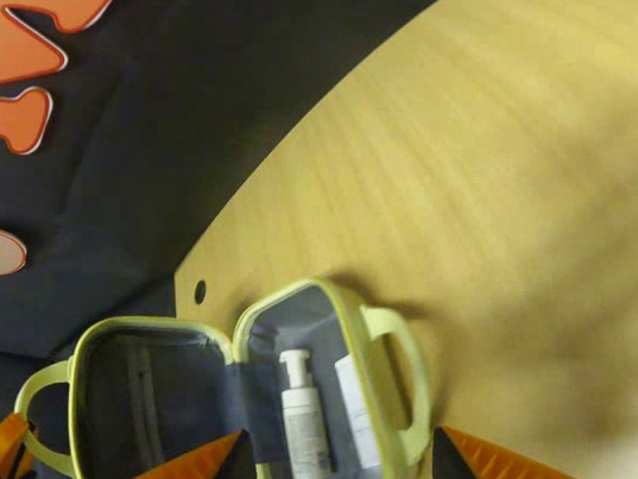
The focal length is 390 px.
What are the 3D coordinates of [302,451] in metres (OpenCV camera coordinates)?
(-0.021, 0.278, 0.382)

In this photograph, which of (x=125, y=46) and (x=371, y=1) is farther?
(x=371, y=1)

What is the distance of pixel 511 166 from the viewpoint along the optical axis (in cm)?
35.4

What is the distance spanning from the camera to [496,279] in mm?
335

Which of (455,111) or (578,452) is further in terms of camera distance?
(455,111)

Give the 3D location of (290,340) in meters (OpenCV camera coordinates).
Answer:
(-0.040, 0.158, 0.511)

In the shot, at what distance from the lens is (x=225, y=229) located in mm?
755

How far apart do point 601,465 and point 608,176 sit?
0.292 metres

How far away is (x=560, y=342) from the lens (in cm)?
27.1

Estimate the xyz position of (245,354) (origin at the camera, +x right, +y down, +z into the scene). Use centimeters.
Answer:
(-10.3, 17.9, 49.7)

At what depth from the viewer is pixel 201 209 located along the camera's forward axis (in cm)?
74.7

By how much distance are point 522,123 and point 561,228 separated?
14.3 cm

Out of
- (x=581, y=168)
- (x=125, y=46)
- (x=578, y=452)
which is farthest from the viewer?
(x=125, y=46)

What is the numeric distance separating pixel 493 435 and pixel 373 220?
12.36 inches

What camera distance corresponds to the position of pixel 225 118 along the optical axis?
1.871 ft

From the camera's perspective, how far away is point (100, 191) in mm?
574

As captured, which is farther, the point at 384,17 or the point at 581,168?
the point at 384,17

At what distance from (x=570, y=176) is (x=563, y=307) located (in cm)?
14.1

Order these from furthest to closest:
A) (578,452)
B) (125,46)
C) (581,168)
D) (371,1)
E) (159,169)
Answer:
1. (159,169)
2. (371,1)
3. (125,46)
4. (581,168)
5. (578,452)

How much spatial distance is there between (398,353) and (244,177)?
0.500 metres

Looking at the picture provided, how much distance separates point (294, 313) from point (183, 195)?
1.181 feet

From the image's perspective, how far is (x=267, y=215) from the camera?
65.5 cm

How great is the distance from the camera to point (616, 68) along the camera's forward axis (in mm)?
273
